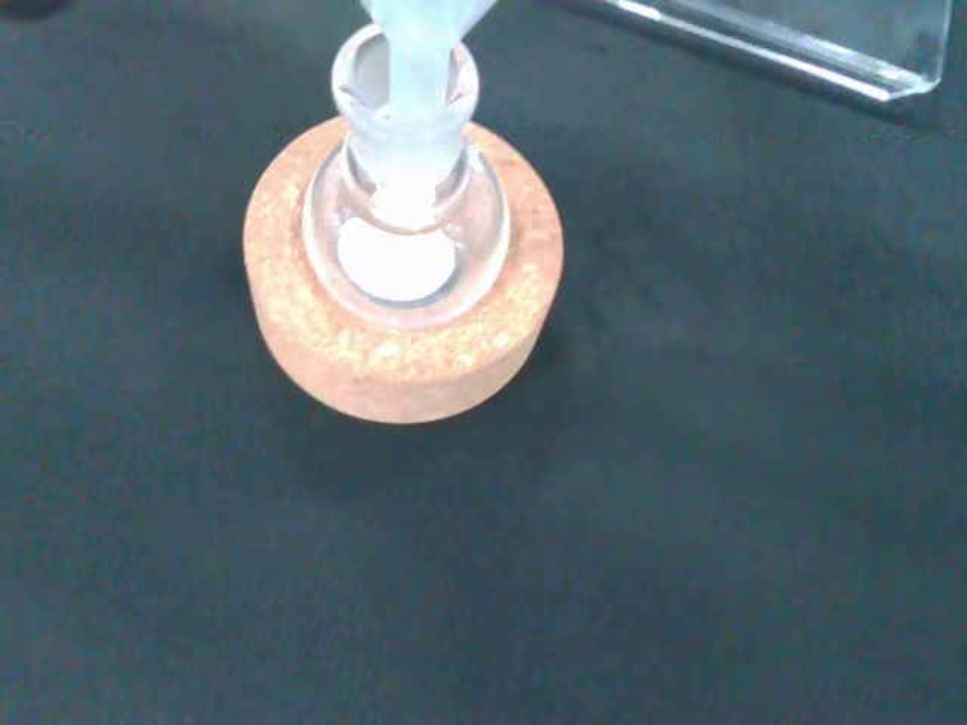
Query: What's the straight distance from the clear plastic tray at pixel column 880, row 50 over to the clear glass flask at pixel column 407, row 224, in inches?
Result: 7.7 inches
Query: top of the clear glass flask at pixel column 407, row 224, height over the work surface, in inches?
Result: 3.4 inches
